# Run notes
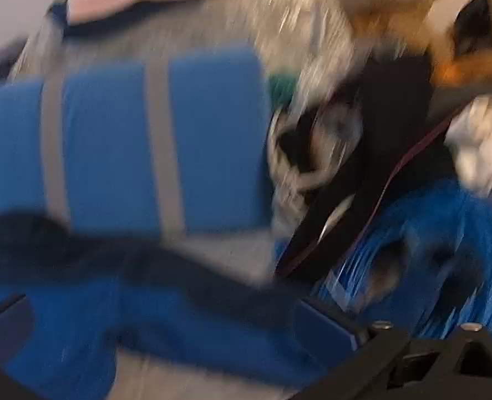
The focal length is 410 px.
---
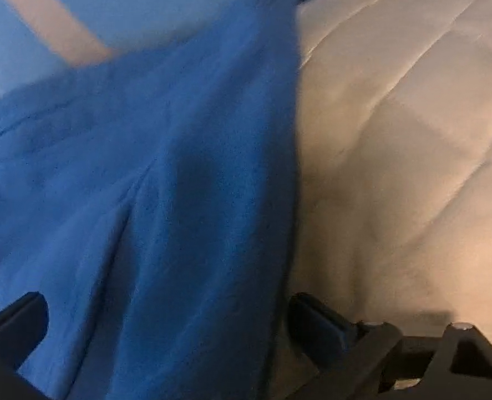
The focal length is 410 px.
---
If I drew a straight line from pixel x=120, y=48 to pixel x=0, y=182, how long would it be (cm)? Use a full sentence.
Pixel x=120, y=48 and pixel x=0, y=182 sit about 12.7 centimeters from each other.

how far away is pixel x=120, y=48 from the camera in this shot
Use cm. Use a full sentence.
The z-distance from the camera to pixel x=120, y=48 is 26.5 centimeters.

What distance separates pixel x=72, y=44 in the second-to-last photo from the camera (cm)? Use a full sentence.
The distance from the camera to pixel x=72, y=44 in the second-to-last photo is 74.5 centimeters.

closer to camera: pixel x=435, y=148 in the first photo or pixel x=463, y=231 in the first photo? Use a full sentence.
Out of pixel x=435, y=148 in the first photo and pixel x=463, y=231 in the first photo, closest to the camera is pixel x=463, y=231 in the first photo.

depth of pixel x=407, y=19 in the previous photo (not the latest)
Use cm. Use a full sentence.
From the look of it, pixel x=407, y=19 in the previous photo (not the latest) is 78.0 centimeters from the camera.

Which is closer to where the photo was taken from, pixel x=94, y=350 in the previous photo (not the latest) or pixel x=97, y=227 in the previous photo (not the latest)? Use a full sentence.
Between pixel x=97, y=227 in the previous photo (not the latest) and pixel x=94, y=350 in the previous photo (not the latest), the nearer to the camera turns out to be pixel x=94, y=350 in the previous photo (not the latest).

